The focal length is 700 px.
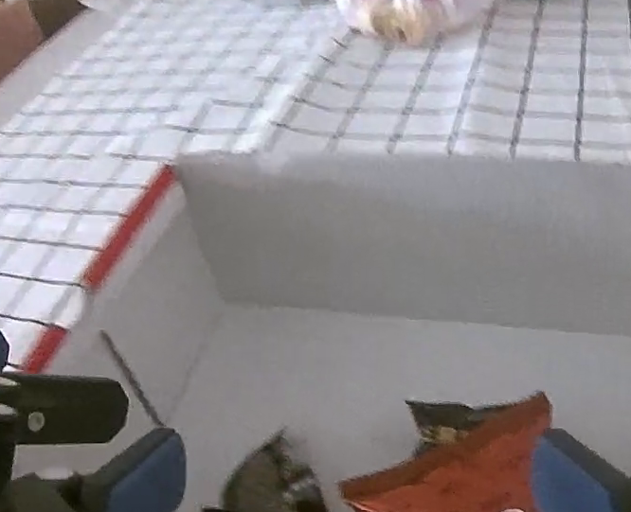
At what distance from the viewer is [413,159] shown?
1.066 ft

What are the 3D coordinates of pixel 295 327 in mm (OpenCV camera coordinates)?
(-12, 42, 410)

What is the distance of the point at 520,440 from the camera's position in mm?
253

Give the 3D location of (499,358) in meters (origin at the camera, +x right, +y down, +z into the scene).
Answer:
(0.097, 0.054, 0.360)

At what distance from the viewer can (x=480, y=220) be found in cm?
33.3

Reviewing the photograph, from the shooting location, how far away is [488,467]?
25.0cm

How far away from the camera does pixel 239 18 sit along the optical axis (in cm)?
79.2

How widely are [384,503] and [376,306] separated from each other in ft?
0.506

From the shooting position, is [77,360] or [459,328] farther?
[459,328]

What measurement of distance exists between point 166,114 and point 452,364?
398mm

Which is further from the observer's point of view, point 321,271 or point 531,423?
point 321,271

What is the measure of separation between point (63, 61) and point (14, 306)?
454mm

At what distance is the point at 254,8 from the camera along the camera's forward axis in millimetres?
808

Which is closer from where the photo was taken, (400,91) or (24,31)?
(400,91)

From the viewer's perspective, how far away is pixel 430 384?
0.360 meters

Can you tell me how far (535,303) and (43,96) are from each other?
0.622 m

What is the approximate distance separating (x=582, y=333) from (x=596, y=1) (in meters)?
0.449

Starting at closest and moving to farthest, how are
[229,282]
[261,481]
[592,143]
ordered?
1. [261,481]
2. [229,282]
3. [592,143]

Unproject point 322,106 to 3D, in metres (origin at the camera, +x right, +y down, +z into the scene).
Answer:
(0.005, -0.127, 0.593)

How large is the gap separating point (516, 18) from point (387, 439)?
0.474 m

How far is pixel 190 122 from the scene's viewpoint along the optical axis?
620 millimetres

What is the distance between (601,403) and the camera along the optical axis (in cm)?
32.4

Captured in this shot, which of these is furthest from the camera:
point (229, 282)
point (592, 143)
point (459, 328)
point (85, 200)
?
point (85, 200)
